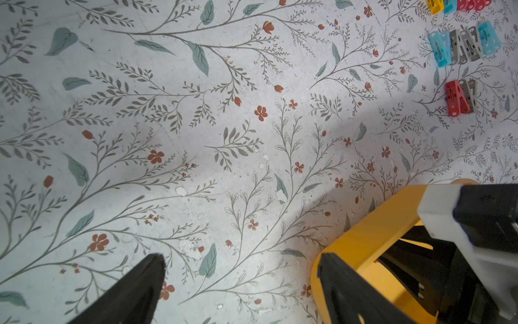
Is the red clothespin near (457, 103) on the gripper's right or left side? right
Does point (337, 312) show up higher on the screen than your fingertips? no
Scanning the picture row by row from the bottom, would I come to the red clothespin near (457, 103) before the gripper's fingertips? no
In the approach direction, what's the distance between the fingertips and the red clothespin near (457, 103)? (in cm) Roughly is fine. 25
